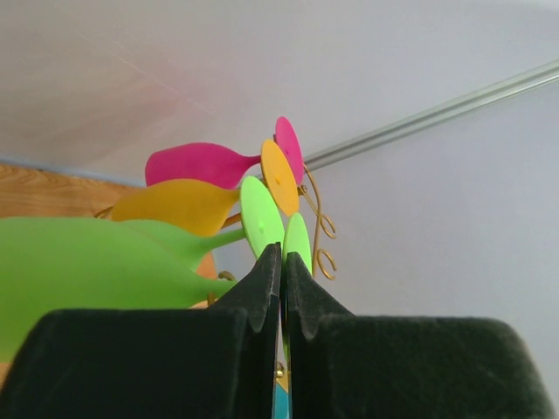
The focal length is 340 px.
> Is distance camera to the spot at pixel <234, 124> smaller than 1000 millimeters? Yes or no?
yes
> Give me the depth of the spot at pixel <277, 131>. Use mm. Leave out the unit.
346
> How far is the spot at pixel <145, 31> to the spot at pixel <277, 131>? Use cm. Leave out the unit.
14.7
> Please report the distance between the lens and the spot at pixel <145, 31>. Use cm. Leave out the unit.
29.7
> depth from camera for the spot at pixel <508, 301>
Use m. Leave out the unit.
0.647
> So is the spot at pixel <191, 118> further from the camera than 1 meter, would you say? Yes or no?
no
